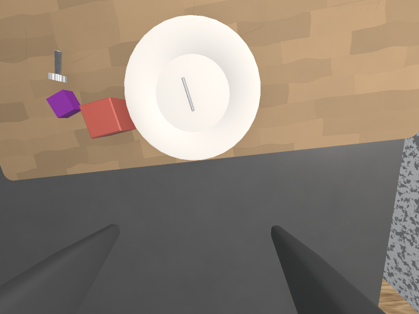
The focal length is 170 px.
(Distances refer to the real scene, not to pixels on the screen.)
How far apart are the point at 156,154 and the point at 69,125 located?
13.6cm

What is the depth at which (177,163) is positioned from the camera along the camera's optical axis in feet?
0.87

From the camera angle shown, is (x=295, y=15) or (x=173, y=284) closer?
(x=295, y=15)

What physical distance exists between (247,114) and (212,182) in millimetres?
113

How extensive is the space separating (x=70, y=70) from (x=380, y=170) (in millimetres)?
461

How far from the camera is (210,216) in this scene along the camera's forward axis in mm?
283

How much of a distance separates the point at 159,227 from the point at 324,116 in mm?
302

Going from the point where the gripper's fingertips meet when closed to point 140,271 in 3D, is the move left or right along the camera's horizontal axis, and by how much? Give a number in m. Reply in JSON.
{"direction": "left", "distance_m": 0.114}

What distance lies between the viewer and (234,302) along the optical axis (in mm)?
318

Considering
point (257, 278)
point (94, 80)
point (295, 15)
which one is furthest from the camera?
point (257, 278)

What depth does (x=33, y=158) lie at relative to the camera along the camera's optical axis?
0.28 m

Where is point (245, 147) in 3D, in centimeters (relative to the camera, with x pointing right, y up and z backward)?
(5.2, 1.4, -25.5)

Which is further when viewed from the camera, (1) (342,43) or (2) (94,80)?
(2) (94,80)

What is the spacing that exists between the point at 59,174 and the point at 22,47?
18.4 centimetres

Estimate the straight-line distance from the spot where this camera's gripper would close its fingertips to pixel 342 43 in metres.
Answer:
0.28

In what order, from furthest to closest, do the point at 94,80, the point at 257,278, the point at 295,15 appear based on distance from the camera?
the point at 257,278, the point at 94,80, the point at 295,15

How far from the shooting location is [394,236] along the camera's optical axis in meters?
0.38

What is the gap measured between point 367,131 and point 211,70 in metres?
0.23

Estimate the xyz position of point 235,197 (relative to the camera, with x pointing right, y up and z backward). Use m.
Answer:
(0.040, -0.063, -0.273)

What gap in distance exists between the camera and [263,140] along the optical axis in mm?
252

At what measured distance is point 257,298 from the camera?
0.31 meters

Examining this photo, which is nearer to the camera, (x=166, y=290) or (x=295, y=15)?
(x=295, y=15)

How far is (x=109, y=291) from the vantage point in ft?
1.07

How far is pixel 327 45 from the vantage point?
22.1cm

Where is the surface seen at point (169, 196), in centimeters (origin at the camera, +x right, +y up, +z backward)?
(-6.4, -6.4, -27.9)

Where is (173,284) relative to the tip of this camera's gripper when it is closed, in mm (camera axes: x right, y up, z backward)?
(-57, -189, -218)

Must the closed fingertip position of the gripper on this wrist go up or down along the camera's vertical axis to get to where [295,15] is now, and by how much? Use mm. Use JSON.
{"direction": "up", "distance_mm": 216}
